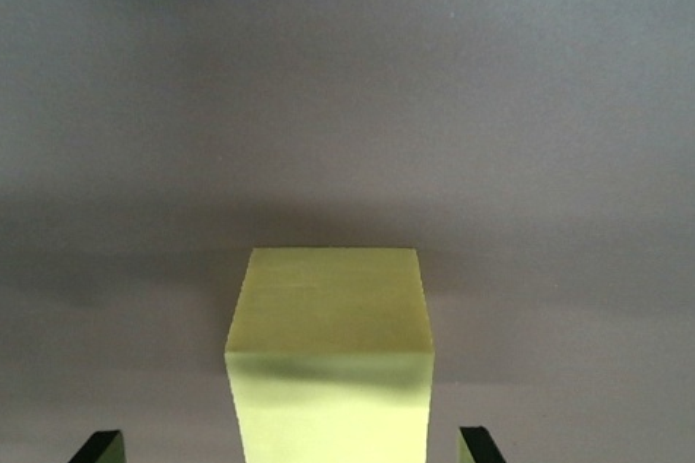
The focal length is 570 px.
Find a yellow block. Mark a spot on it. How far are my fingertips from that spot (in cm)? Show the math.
Where the fingertips would meet: at (293, 435), depth ≈ 16.4 cm
Yellow block: at (330, 360), depth ≈ 16.8 cm
Ahead = object depth - fingertip depth = 16.8 - 16.4 = 0.4 cm
Right of the fingertips ≈ 1.1 cm
Down from the fingertips ≈ -2.1 cm
Total distance = sqrt(ahead^2 + right^2 + down^2) = sqrt(0.4^2 + 1.1^2 + (-2.1)^2) = 2.4 cm
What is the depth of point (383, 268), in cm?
20.5
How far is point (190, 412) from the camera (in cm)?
27.1
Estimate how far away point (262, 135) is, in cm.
19.6
